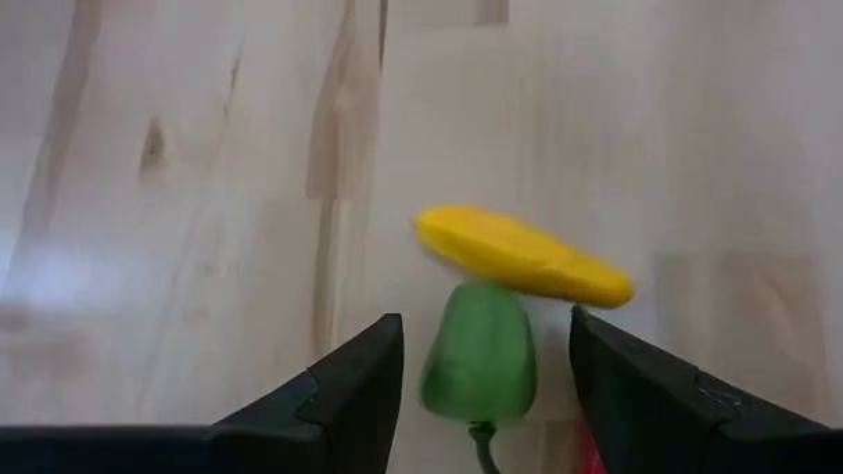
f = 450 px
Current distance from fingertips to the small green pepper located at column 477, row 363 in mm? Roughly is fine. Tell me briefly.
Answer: 8 mm, roughly.
